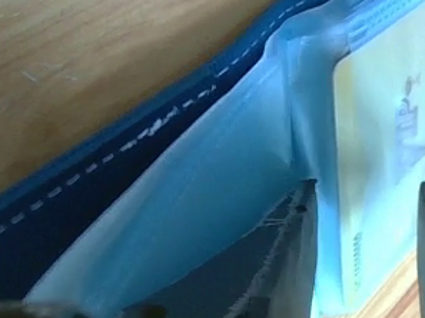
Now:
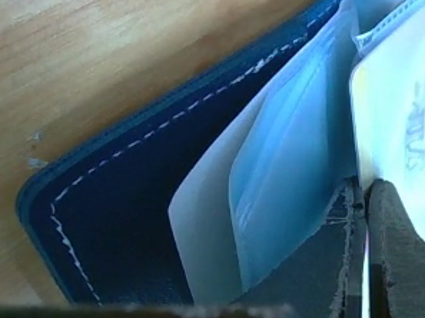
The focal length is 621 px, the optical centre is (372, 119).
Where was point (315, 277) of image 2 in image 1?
on the gripper
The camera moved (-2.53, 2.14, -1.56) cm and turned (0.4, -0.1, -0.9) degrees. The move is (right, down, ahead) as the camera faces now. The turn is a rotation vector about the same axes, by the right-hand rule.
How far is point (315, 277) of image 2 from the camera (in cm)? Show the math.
Same point in image 1: it moves with the camera, so can't triangulate
Depth by eye ≈ 8.7 cm
